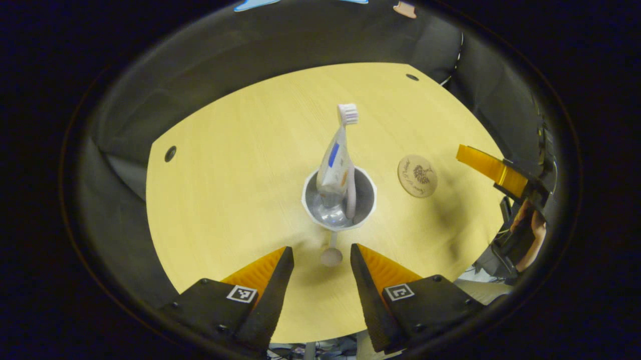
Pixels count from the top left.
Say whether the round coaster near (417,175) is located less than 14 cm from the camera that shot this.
No
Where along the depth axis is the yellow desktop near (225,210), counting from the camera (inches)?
Roughly 10.2 in
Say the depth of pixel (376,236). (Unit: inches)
Roughly 9.6 in
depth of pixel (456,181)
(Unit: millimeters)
Roughly 279 mm
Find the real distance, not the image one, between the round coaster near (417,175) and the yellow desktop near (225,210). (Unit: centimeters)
Roughly 38.7 cm
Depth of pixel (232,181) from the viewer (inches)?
Roughly 11.1 in
